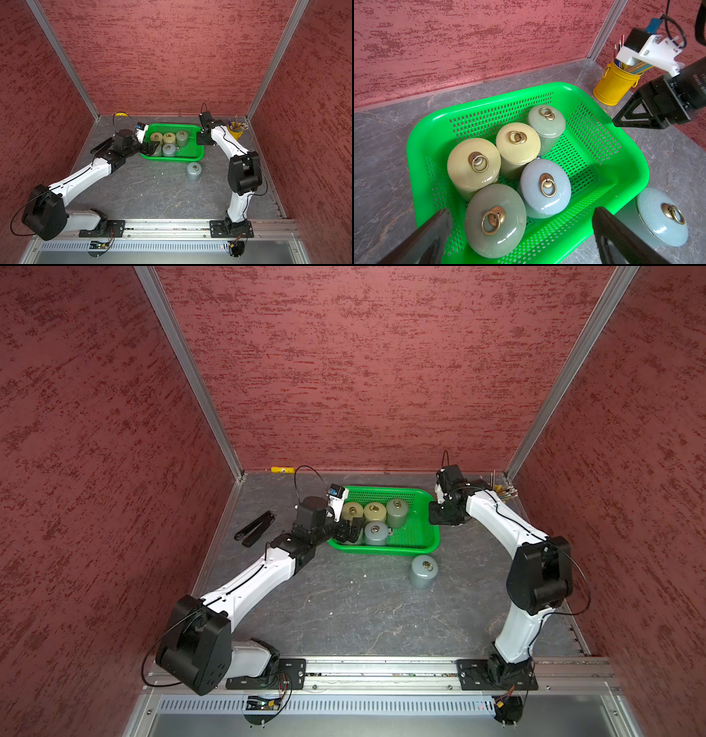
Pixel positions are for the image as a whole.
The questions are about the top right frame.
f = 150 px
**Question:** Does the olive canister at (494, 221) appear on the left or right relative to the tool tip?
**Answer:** left

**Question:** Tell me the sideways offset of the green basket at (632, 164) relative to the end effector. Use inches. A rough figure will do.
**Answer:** right by 8 inches

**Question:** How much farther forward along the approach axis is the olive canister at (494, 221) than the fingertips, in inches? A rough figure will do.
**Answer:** 2 inches

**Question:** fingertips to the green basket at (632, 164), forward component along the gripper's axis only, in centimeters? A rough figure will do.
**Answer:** 16 centimeters

